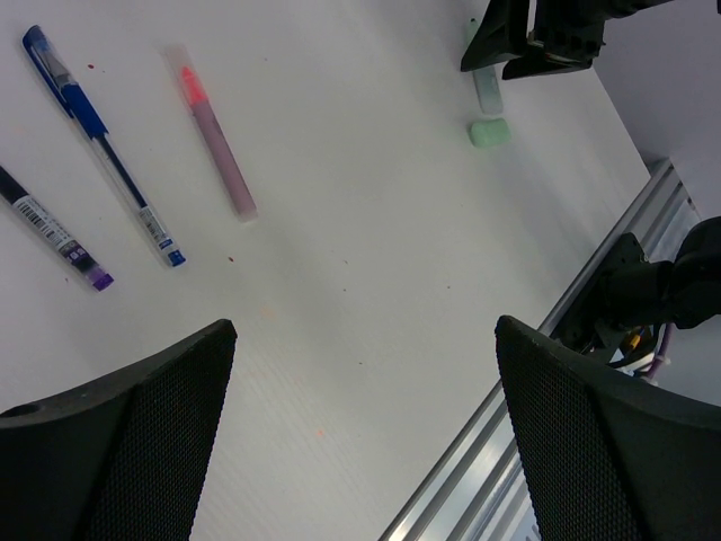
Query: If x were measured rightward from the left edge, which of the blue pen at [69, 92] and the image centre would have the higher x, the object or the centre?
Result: the centre
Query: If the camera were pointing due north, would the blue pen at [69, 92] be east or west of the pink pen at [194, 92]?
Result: west
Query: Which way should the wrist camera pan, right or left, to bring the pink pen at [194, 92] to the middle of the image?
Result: left
